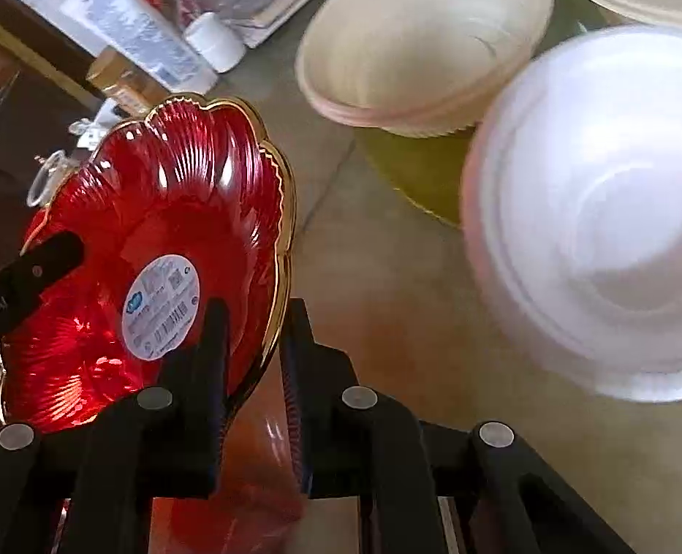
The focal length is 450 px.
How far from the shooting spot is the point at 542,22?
153 mm

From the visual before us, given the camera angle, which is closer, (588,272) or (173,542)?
(588,272)

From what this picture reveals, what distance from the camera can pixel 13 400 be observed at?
0.484 ft

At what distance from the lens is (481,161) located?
147 millimetres

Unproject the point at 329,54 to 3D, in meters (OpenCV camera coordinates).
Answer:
(-0.003, -0.125, 0.235)

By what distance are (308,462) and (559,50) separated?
0.160 meters

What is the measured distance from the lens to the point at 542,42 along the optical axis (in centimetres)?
20.7

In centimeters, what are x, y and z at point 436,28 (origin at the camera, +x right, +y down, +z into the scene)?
(6.5, -14.7, 24.3)

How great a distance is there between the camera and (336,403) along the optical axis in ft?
0.270

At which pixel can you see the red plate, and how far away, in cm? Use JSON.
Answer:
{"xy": [168, 240], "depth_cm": 17.3}

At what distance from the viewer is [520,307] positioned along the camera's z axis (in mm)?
127

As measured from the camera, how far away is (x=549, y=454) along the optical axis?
6.51 inches

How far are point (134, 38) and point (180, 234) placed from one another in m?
0.256

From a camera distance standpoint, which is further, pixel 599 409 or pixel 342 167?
pixel 342 167

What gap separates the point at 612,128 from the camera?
0.144 metres

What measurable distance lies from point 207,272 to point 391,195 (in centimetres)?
13.4

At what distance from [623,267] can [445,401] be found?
9.7 cm

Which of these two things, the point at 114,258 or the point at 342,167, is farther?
the point at 342,167

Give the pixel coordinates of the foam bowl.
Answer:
(643, 211)
